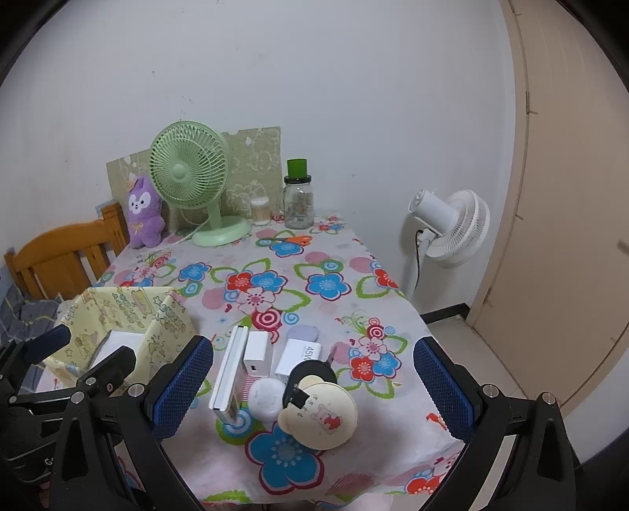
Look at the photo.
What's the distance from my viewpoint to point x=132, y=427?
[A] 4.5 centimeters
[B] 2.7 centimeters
A
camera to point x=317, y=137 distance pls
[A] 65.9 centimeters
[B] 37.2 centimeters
A
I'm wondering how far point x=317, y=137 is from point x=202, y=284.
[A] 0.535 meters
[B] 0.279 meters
A
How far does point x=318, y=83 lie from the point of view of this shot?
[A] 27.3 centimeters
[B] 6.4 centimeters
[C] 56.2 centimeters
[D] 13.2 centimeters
C
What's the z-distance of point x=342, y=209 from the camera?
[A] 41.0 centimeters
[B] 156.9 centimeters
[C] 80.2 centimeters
C
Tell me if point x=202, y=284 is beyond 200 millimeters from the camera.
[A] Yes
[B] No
A
